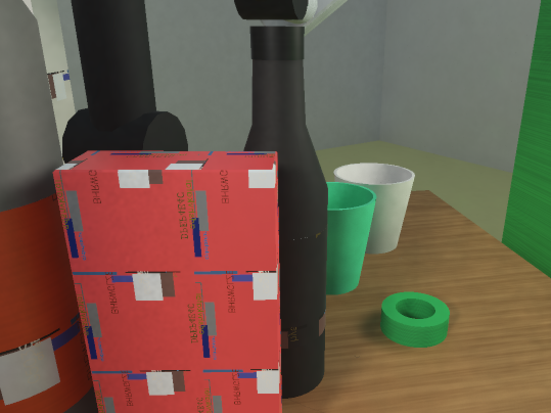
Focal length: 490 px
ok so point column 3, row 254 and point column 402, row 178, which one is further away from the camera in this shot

point column 402, row 178

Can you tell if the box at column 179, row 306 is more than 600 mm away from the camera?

No.

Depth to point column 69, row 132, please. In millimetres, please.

356

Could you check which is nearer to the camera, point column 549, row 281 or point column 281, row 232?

point column 281, row 232

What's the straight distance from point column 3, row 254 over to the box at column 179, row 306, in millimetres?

80

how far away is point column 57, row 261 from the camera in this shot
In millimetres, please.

252

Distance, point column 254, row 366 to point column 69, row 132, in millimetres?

216

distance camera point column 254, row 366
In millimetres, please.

246

